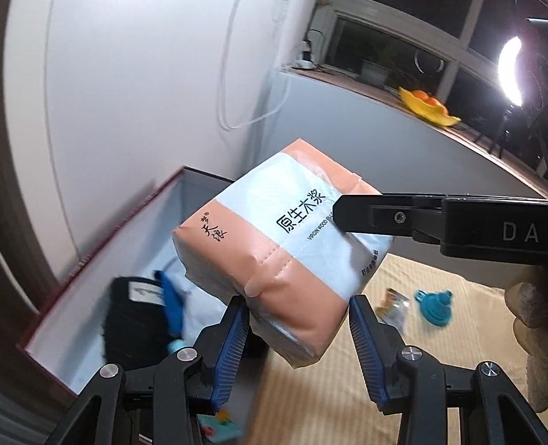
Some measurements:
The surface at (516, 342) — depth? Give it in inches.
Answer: 12.8in
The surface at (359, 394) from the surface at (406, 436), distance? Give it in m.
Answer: 0.261m
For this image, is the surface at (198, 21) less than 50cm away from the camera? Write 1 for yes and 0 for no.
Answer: 1
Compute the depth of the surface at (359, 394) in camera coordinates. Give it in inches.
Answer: 9.9in
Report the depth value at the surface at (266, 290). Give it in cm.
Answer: 11.0cm
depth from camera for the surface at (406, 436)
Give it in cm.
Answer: 4.2cm
